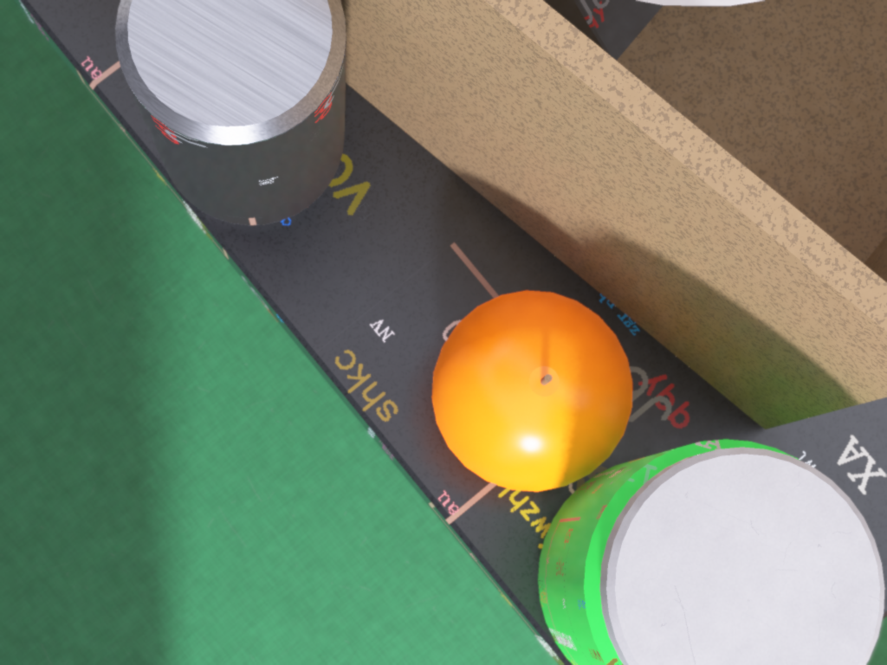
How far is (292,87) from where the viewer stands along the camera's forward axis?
0.45 m

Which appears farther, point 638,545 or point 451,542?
point 451,542

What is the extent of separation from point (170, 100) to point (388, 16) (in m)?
0.07

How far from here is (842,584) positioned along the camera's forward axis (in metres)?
0.43

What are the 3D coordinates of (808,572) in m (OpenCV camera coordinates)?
(0.100, 0.066, 0.431)

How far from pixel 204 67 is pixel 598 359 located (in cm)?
15.8

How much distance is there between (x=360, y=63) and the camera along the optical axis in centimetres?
53.6

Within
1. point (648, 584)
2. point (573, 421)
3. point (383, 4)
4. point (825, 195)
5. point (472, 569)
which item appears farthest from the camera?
point (472, 569)

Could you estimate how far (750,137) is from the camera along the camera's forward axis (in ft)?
1.89

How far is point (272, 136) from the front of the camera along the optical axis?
0.45m

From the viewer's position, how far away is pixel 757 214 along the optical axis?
15.74 inches

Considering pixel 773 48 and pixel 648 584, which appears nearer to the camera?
pixel 648 584

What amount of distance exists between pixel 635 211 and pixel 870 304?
0.282ft

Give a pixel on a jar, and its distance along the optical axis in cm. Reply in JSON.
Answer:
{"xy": [712, 564], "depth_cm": 42.9}

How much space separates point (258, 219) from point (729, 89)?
0.18m

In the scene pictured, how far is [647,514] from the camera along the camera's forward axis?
0.43m

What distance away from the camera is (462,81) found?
1.553ft

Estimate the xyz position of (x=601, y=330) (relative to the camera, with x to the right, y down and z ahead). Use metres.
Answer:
(0.052, -0.001, 0.515)
